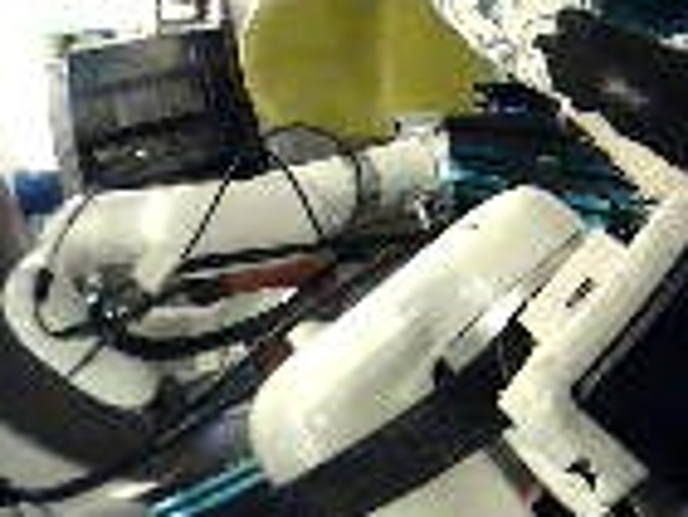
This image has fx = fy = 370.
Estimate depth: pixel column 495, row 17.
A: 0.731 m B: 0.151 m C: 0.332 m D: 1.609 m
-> C: 0.332 m
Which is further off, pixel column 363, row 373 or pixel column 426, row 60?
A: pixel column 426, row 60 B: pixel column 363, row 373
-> A: pixel column 426, row 60
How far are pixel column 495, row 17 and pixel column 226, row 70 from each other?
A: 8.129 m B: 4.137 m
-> B: 4.137 m
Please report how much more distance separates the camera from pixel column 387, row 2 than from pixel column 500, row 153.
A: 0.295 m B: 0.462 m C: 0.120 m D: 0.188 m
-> B: 0.462 m
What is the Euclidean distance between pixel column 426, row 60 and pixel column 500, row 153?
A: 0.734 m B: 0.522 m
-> A: 0.734 m
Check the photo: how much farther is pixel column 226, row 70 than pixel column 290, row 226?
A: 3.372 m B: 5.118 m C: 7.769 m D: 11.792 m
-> A: 3.372 m
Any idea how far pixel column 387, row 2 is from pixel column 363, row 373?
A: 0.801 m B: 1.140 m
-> B: 1.140 m
